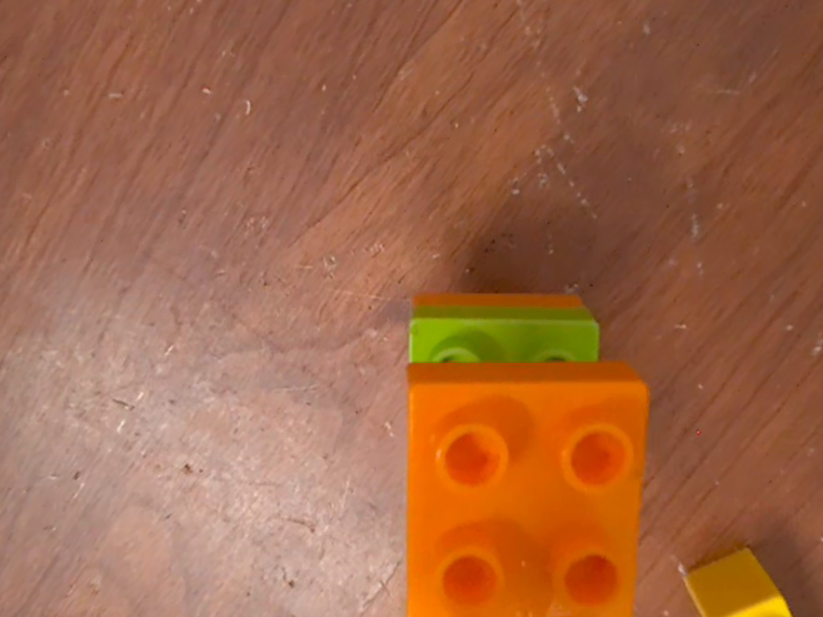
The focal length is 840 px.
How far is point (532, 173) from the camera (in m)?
0.175
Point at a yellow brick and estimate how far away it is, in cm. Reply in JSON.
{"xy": [742, 607], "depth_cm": 17.2}
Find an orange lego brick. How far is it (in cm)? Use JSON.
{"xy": [525, 439], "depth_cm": 11.8}
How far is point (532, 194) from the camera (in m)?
0.175
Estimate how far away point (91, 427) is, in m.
0.193
